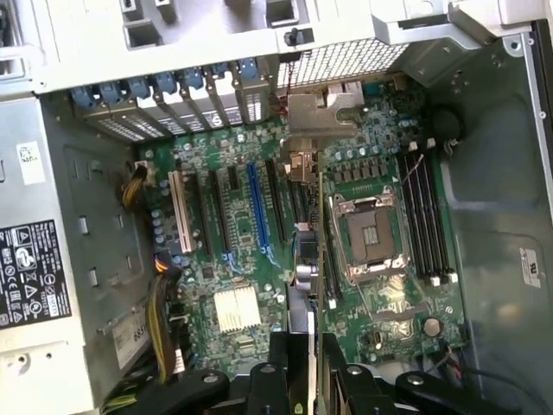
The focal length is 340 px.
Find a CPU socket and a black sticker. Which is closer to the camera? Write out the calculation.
CPU socket: pixel (371, 254), depth ≈ 37.2 cm
Black sticker: pixel (33, 289), depth ≈ 21.7 cm
Comparison: 21.7 < 37.2
Closer to the camera: black sticker
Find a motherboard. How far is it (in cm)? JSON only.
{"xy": [225, 207], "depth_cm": 36.8}
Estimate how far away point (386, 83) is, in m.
0.367
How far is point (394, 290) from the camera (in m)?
0.373
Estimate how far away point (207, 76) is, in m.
0.257
